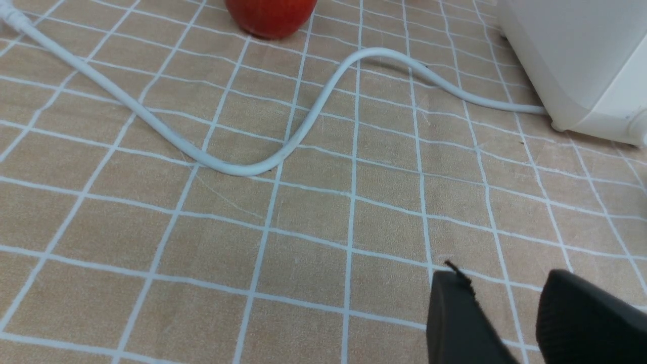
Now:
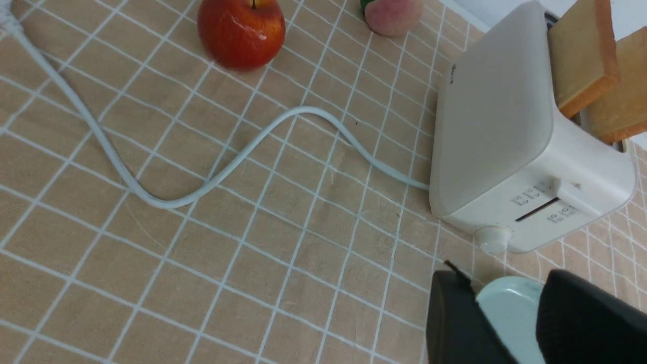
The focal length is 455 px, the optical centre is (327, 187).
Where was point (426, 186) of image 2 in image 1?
[539, 107]
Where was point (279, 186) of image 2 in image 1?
[371, 136]
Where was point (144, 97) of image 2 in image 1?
[185, 76]
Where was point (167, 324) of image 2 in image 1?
[298, 308]
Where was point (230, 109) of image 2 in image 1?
[284, 74]
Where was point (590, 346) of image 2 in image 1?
on the gripper
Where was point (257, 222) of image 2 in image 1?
[361, 174]
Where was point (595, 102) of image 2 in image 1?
out of view
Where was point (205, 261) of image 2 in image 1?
[317, 225]
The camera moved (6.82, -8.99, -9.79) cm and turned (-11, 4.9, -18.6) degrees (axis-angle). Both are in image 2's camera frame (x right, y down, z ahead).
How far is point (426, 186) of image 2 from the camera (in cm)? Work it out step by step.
Same point in image 1: (539, 107)
Lens distortion: small
Without the rotation = (539, 107) rotated by (11, -4.9, 18.6) degrees = (529, 87)
Disparity in x = 529 − 426 = 103 px
Pixels from centre = 529 − 327 = 202 px
Depth = (focal length × move right − pixels from centre × move ahead) / disparity = (455 × 6.82 − 202 × (-9.79)) / 103 = (3103.1 − (-1977.58)) / 103 = 5080.68 / 103 = 49.3 cm
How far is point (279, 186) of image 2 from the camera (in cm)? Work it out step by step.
Same point in image 1: (371, 136)
Lens distortion: small
Without the rotation = (371, 136) rotated by (11, -4.9, 18.6) degrees = (362, 58)
Disparity in y = 58 − 186 = -128 px
Pixels from centre = 58 − 187 = -129 px
Depth = (focal length × move down − pixels from centre × move ahead) / disparity = (455 × (-8.99) − (-129) × (-9.79)) / (-128) = (-4090.45 − 1262.91) / (-128) = -5353.36 / (-128) = 41.8 cm
